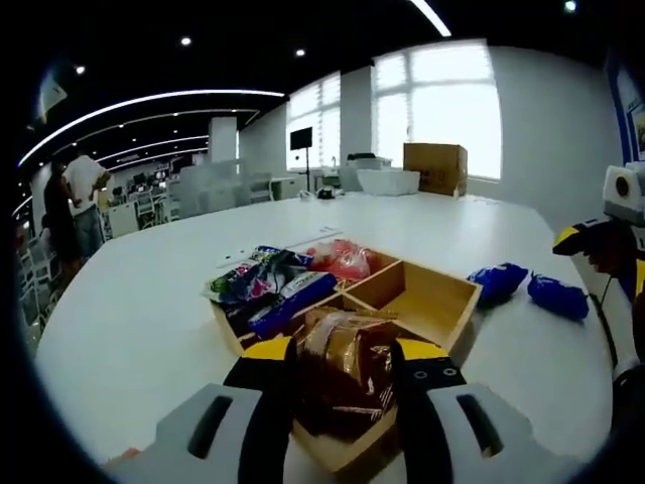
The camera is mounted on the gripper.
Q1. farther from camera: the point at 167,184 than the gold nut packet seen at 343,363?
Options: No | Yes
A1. Yes

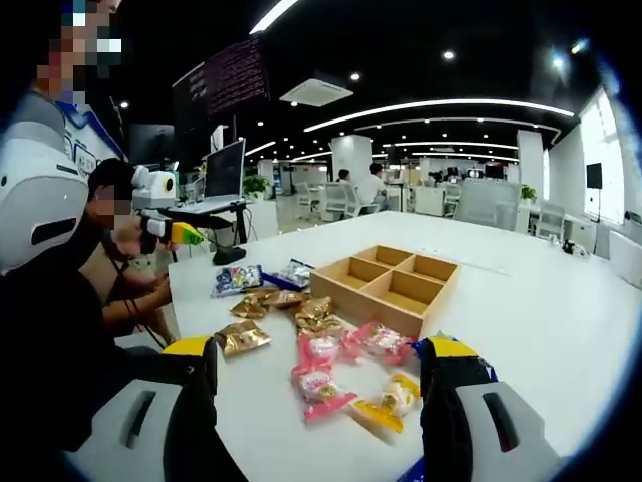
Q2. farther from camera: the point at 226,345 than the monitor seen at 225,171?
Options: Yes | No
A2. No

